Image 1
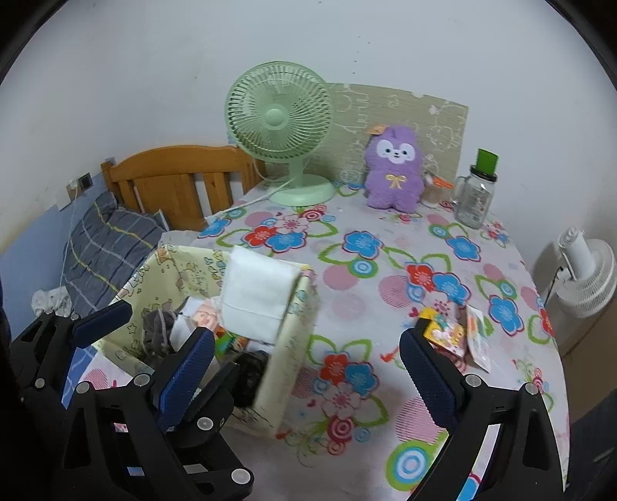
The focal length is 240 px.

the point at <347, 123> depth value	539 mm.
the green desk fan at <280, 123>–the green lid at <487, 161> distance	442 mm.
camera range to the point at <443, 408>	62 mm.
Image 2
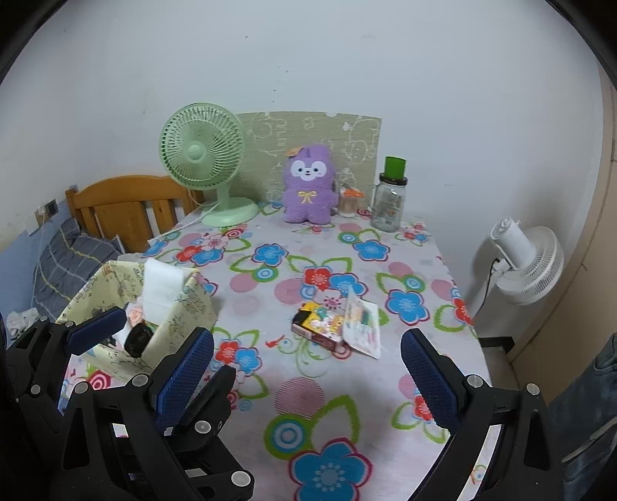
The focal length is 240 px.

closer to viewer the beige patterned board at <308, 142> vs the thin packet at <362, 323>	The thin packet.
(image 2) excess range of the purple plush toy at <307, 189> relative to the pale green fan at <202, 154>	131 mm.
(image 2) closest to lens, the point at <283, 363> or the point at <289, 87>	The point at <283, 363>.
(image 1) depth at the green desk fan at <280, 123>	377 mm.
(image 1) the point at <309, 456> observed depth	171 mm.
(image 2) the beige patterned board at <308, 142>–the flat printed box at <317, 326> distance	525 mm.
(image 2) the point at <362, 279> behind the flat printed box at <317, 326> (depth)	116 mm.
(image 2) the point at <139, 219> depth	804 mm.
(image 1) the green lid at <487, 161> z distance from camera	368 mm.
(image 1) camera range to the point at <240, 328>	229 mm.
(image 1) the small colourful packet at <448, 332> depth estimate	244 mm.
